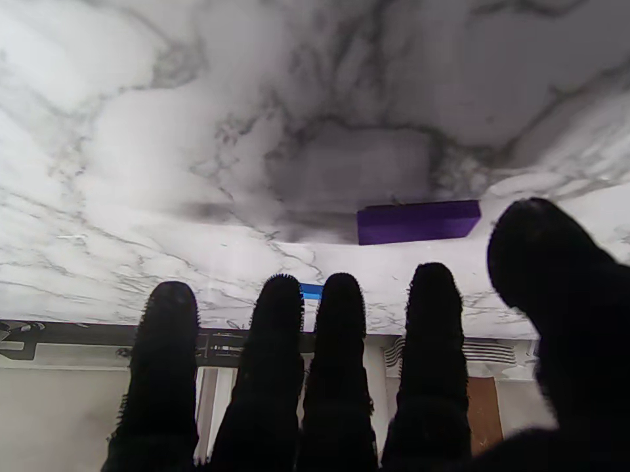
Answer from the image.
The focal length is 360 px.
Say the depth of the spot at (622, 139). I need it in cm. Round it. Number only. 9
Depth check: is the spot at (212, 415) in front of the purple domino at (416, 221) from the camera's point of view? nope
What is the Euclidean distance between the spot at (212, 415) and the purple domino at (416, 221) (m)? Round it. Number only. 0.53
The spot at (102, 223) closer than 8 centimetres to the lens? nope
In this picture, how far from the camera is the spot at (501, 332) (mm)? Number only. 537
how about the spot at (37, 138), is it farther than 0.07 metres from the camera yep
